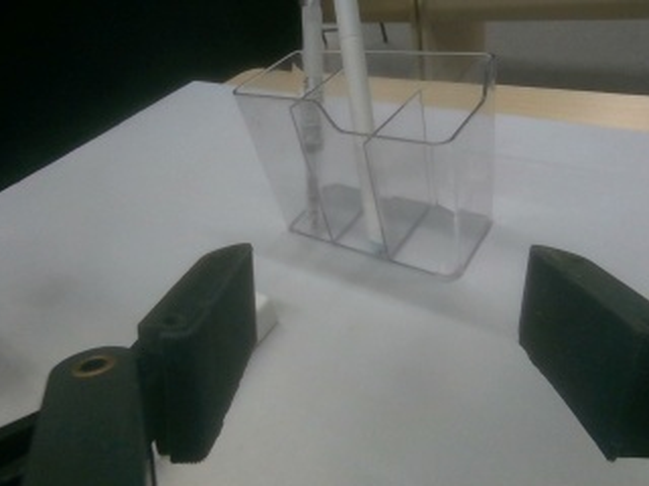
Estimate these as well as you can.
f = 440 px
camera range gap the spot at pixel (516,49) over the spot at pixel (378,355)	188 cm
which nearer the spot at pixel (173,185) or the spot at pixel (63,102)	The spot at pixel (173,185)
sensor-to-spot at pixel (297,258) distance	29 cm
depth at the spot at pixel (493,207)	28 cm
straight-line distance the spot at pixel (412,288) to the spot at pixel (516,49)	228 cm
